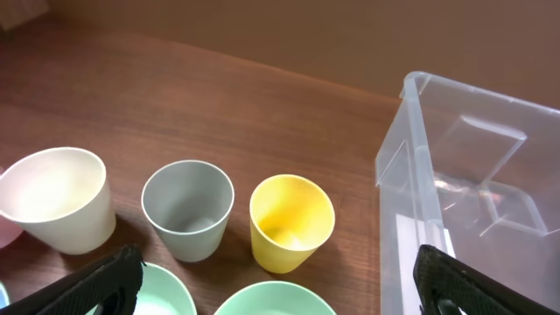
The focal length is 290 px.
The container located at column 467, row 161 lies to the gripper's right.
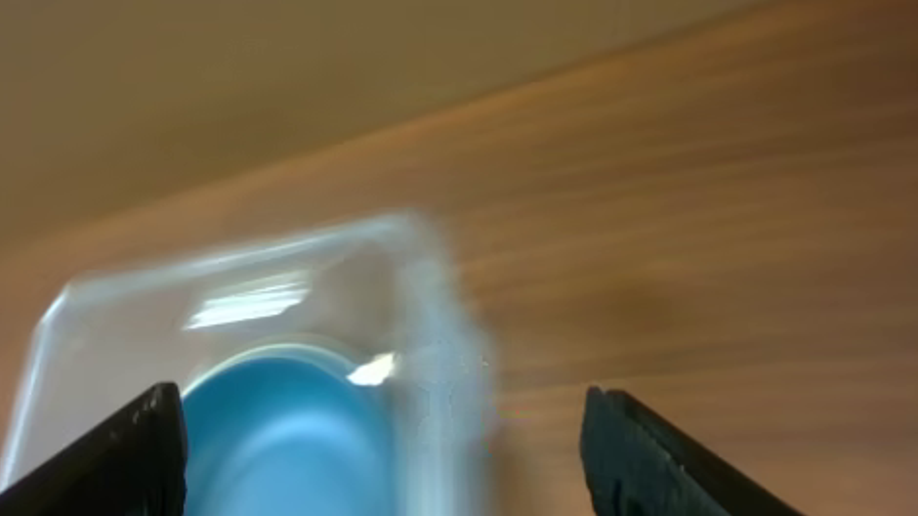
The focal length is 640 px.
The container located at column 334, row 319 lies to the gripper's left.
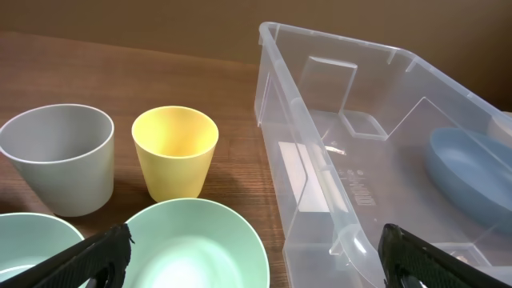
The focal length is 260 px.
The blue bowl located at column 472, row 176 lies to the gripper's right.
